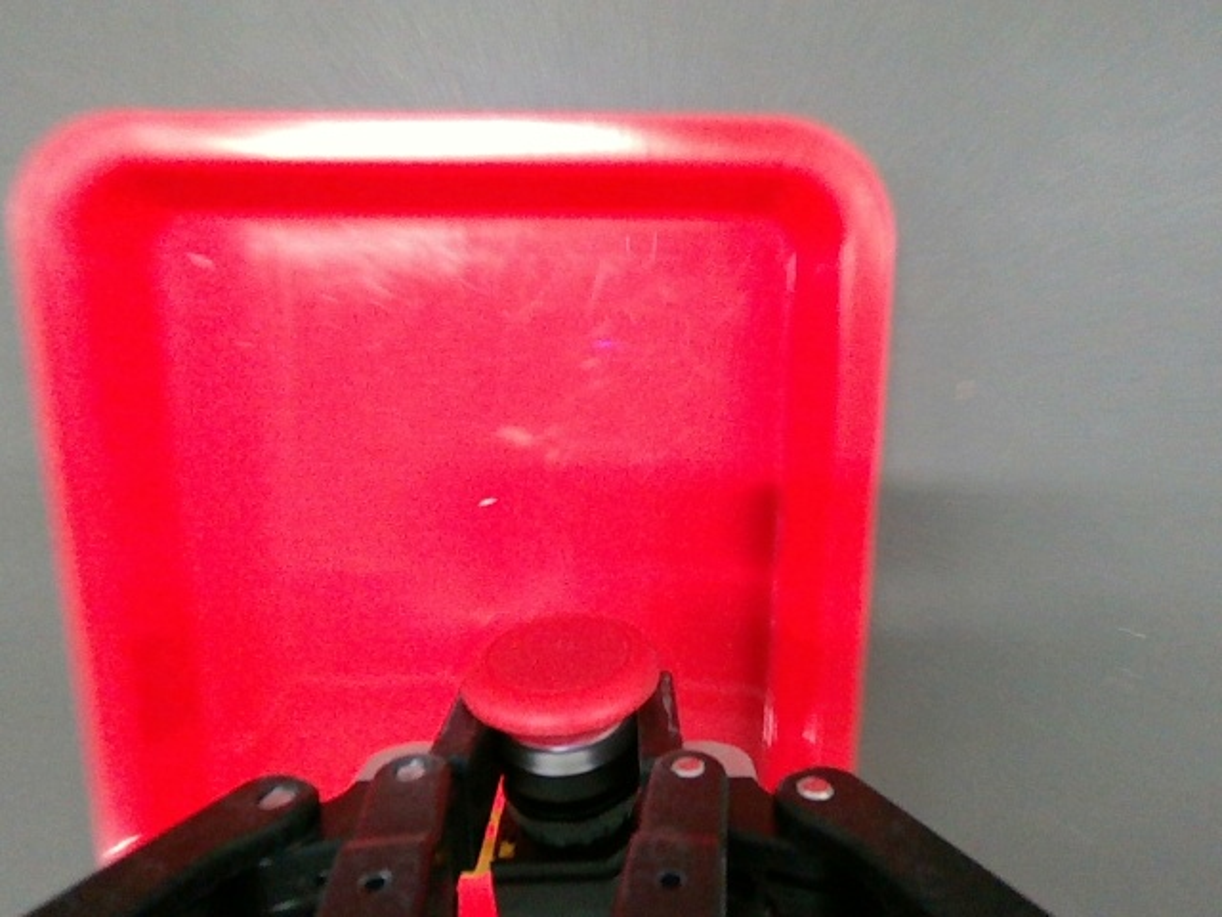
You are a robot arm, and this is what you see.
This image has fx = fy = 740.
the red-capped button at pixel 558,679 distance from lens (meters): 0.144
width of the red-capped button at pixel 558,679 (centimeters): 3.8
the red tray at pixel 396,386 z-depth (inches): 10.2
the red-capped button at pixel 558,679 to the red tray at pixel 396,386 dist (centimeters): 15.0
